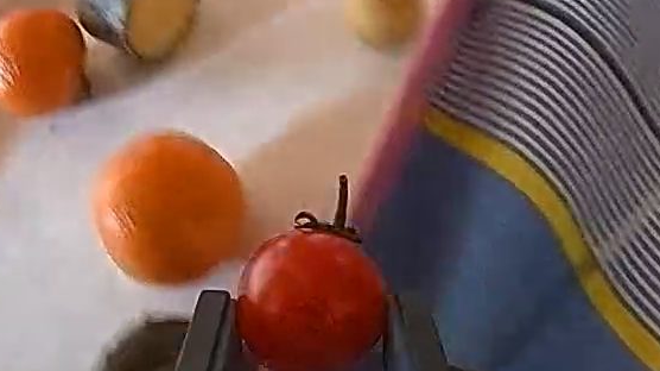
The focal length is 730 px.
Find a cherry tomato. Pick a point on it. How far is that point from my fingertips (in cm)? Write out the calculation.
Where the fingertips would meet: at (316, 319), depth ~ 12.9 cm
Cherry tomato: at (311, 307), depth ~ 11.3 cm
Forward = object depth - fingertip depth = 11.3 - 12.9 = -1.6 cm
Right of the fingertips ~ -0.1 cm
Down from the fingertips ~ -0.7 cm
Total distance = sqrt(forward**2 + right**2 + down**2) = sqrt((-1.6)**2 + (-0.1)**2 + (-0.7)**2) = 1.7 cm
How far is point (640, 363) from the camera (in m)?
0.17
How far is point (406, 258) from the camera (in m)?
0.19
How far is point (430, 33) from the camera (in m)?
0.20
